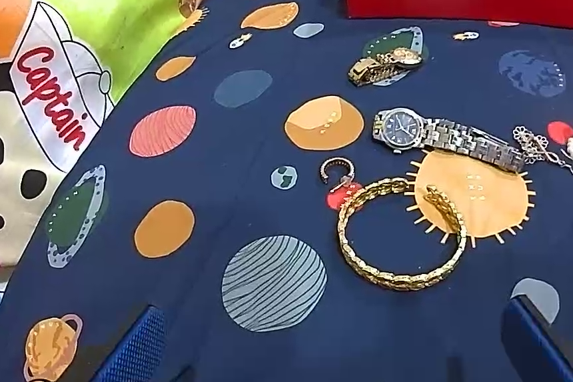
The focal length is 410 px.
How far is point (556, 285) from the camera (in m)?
0.16
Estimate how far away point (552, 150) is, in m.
0.21
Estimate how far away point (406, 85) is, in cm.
25.8
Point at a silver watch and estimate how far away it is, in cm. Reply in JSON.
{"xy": [401, 129], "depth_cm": 22.1}
